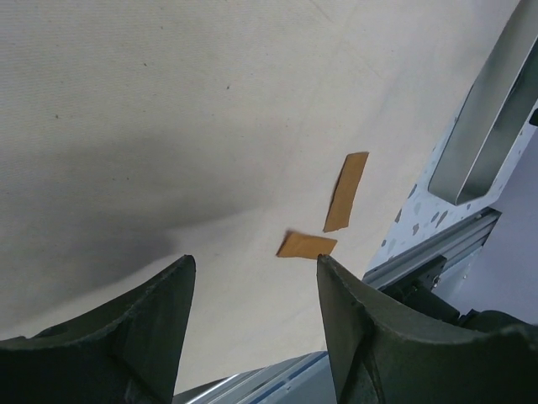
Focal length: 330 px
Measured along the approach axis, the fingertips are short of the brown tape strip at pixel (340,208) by 7 cm.
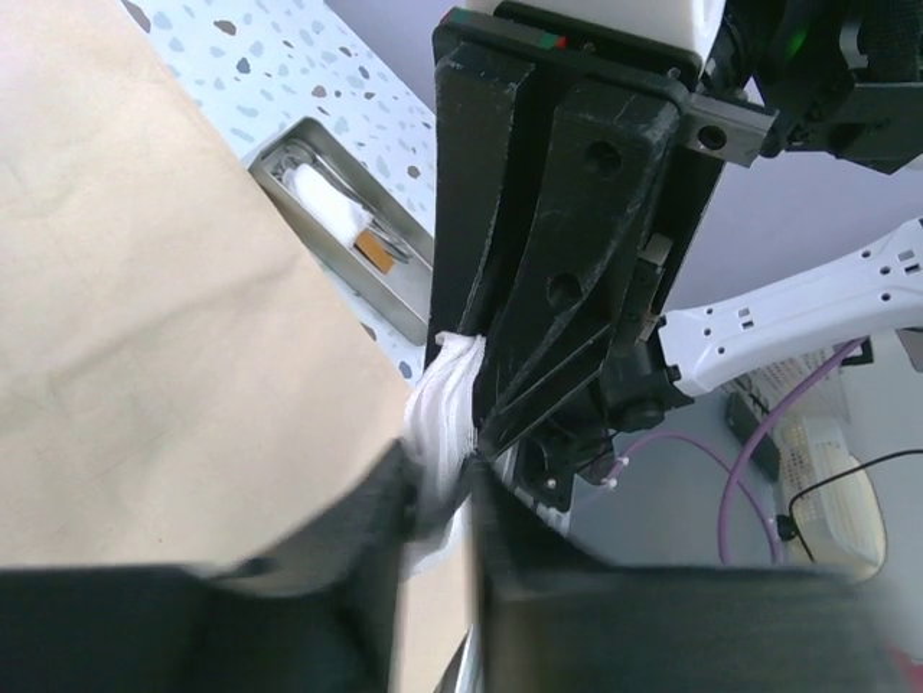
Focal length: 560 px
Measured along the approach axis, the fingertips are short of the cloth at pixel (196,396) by 13 cm.
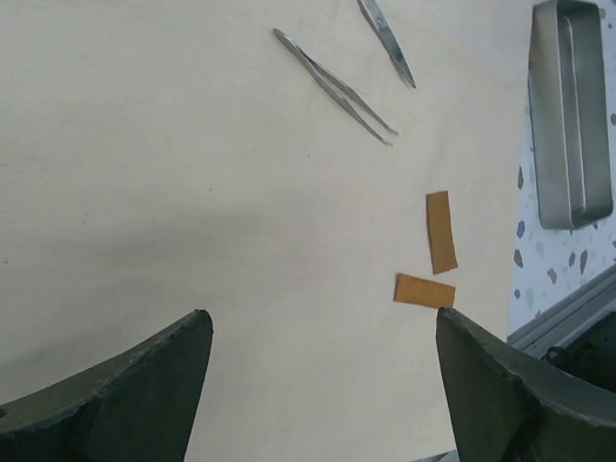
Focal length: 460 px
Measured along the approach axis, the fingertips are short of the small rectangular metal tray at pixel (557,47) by 30 cm.
